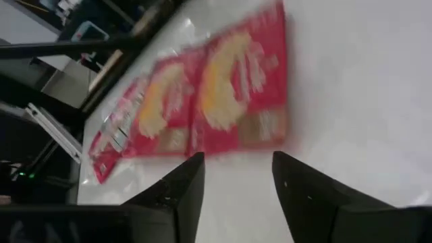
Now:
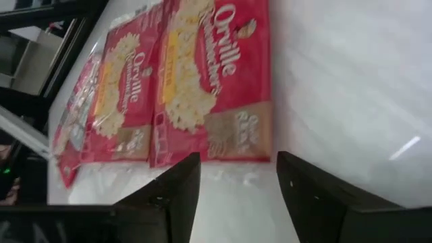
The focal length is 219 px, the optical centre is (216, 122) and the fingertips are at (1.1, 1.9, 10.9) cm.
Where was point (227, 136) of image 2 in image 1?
[253, 129]
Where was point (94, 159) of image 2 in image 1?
[136, 154]
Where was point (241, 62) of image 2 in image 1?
[266, 81]
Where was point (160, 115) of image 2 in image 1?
[199, 120]
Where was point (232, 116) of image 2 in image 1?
[257, 116]
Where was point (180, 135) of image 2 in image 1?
[216, 132]
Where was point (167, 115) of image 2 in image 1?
[206, 118]
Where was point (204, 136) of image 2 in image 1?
[236, 131]
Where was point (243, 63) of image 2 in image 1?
[268, 82]
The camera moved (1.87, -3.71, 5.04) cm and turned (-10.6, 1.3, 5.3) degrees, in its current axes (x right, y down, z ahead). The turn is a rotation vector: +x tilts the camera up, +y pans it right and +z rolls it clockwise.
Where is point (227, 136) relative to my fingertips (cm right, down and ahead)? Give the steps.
In image 1: (253, 129)
Lens distortion: small
Corrected for the turn = (253, 129) rotated by (10.6, -1.3, -5.3) degrees = (247, 85)
Disparity in y = 85 - 136 = -51 px
Pixels from centre = 85 - 122 = -37 px
Depth = (focal length * move down - pixels from centre * move ahead) / disparity = (219 * (-3.71) - (-37) * 5.04) / (-51) = (-812.49 - (-186.48)) / (-51) = -626.01 / (-51) = 12.3 cm
Right of the camera = (x - centre x) * depth / focal length = (227 - 216) * 12.3 / 219 = 0.6 cm
Down from the camera = (y - centre y) * depth / focal length = (136 - 122) * 12.3 / 219 = 0.8 cm
From the fingertips = (right, down, depth) - fingertips = (0.6, 0.8, 12.3) - (1.1, 1.9, 10.9) = (-0.5, -1.1, 1.4) cm
Would the fingertips close on that exact spot? no
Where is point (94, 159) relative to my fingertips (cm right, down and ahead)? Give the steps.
In image 1: (136, 154)
Lens distortion: small
Corrected for the turn = (136, 154) rotated by (10.6, -1.3, -5.3) degrees = (133, 121)
Disparity in x = 133 - 94 = 39 px
Pixels from centre = 133 - 216 = -83 px
Depth = (focal length * move right - pixels from centre * move ahead) / disparity = (219 * 1.87 - (-83) * 5.04) / 39 = (409.53 - (-418.32)) / 39 = 827.85 / 39 = 21.2 cm
Right of the camera ≈ -12.0 cm
Down from the camera ≈ 3.6 cm
From the fingertips = (right, down, depth) - fingertips = (-12.0, 3.6, 21.2) - (1.1, 1.9, 10.9) = (-13.1, 1.7, 10.3) cm
Would the fingertips close on that exact spot? no
